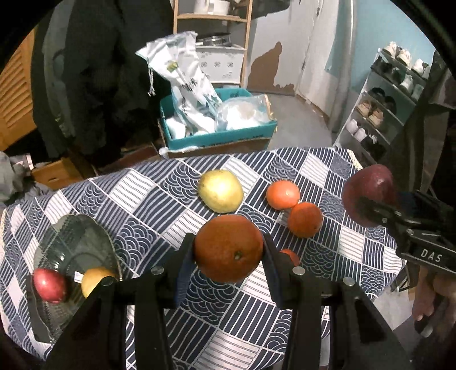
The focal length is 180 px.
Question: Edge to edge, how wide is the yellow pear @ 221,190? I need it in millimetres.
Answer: Roughly 81 millimetres.

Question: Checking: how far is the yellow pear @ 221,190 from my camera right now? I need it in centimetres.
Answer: 27.1 centimetres.

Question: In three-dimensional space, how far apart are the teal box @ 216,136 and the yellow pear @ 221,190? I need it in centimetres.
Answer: Straight line: 25.1 centimetres.

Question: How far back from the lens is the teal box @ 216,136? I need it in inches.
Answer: It's 18.5 inches away.

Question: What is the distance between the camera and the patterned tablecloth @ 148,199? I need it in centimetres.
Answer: 28.7 centimetres from the camera.

